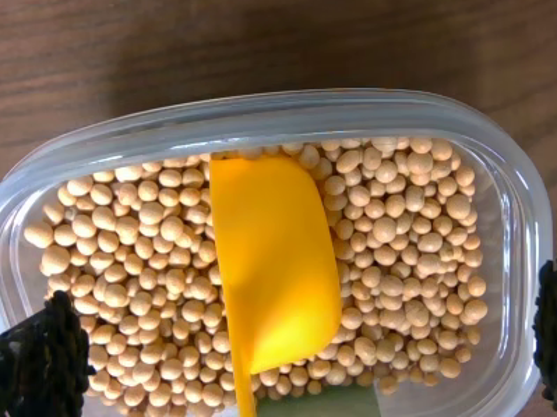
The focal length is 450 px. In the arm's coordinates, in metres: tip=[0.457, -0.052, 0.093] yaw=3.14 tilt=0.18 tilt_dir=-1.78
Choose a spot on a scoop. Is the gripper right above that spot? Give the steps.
Scoop: at (272, 230)
Where the gripper would land: (289, 252)
Error right in the image ≈ -0.004 m
Error up in the image ≈ 0.007 m
Image right, in the arm's axes = (cos(yaw), sin(yaw)) = (cos(3.14), sin(3.14)) = (-1.000, 0.002)
Image up, in the arm's axes = (-sin(yaw), cos(yaw)) = (-0.002, -1.000)
Move = error right × image right + error up × image up = -0.004 × (-1.000, 0.002) + 0.007 × (-0.002, -1.000) = (0.004, -0.007) m
Target = tip + move = (0.457, -0.052) + (0.004, -0.007) = (0.461, -0.059) m
Distance to move = √(0.004² + (-0.007)²) = 0.008 m
Lined up (within 0.02 m)? 0.008 < 0.02, so yes
